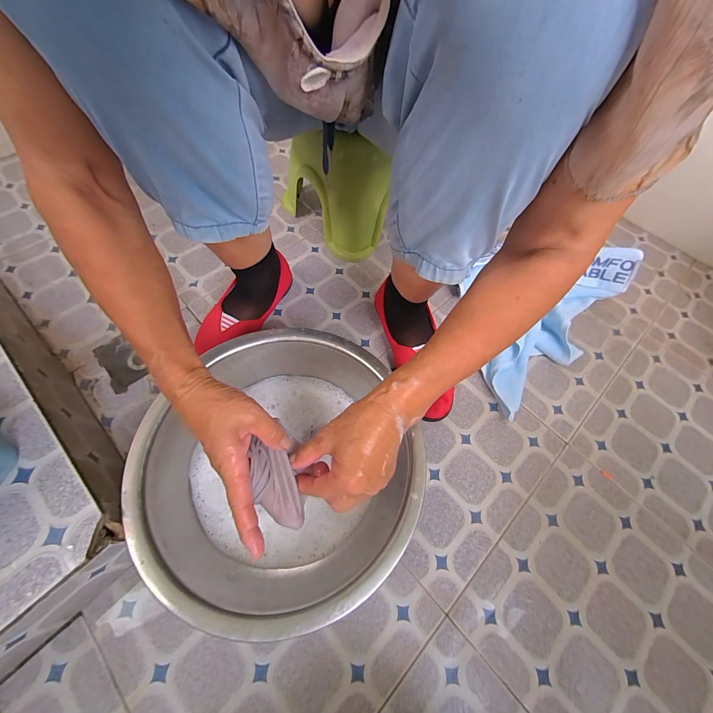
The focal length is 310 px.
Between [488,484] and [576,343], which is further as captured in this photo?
[576,343]

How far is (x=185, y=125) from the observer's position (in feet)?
0.64

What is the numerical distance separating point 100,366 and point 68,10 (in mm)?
475

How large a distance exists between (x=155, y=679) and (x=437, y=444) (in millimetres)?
418

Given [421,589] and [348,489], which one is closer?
[348,489]

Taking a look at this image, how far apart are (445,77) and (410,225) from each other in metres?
0.12

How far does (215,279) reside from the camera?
578 mm

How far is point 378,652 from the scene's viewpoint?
0.35 metres

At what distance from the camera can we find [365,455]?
283mm

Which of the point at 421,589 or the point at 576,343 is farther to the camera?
the point at 576,343

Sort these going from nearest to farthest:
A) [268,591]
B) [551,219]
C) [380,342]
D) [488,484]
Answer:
[551,219]
[268,591]
[488,484]
[380,342]

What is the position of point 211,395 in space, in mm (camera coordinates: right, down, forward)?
(-135, 36, 288)

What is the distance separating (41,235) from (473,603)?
0.94m

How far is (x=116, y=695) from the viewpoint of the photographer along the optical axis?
32.0cm

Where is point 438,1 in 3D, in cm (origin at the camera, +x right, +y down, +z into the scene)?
(3.6, -15.5, 13.5)

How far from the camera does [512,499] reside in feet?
1.42

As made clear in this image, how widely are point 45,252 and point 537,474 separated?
922 millimetres

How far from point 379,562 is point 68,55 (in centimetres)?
42.5

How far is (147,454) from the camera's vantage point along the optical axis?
350 millimetres

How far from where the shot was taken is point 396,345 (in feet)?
1.61

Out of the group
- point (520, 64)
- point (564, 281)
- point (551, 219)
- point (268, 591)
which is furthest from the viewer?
point (268, 591)

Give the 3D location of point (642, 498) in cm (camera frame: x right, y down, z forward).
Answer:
(40.8, 20.3, 44.2)

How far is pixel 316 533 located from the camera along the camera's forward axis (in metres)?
0.39
